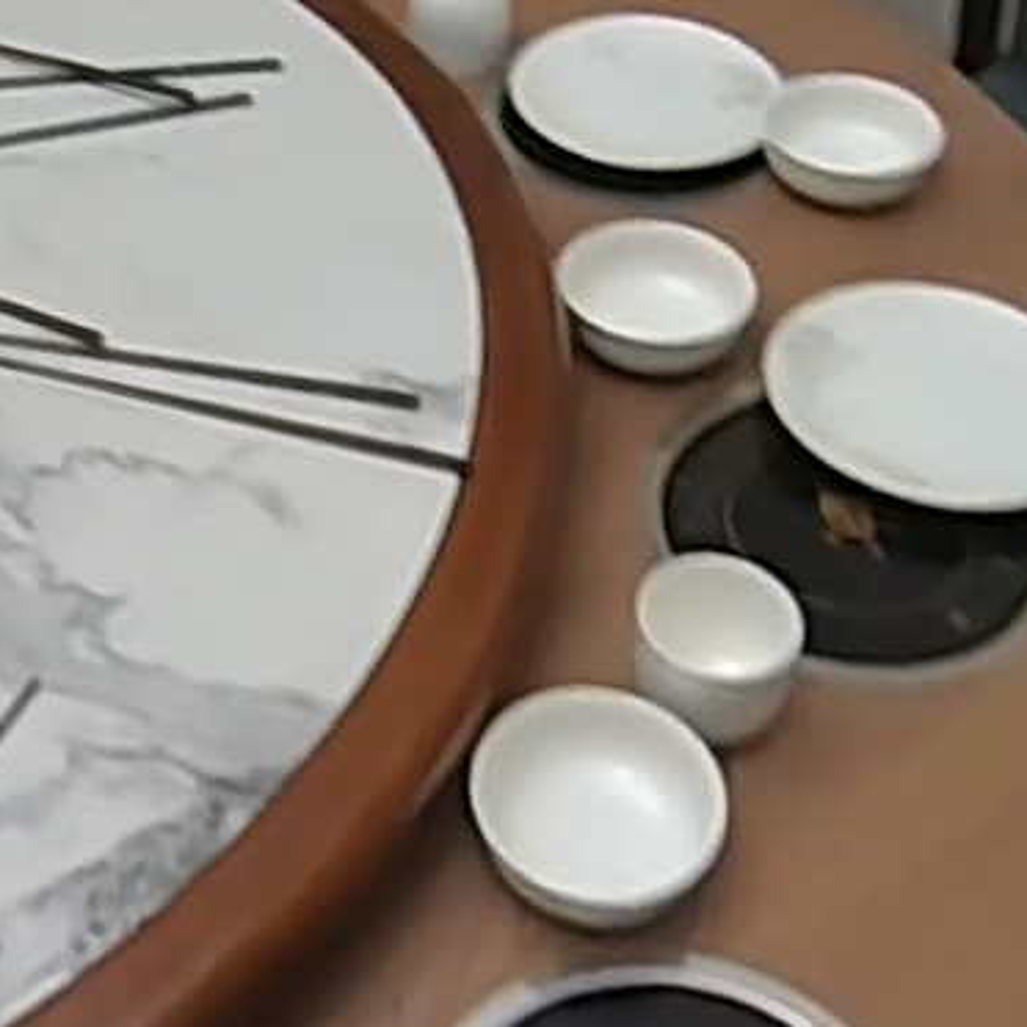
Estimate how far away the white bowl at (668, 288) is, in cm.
117.7
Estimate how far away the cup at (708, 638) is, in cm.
93.0
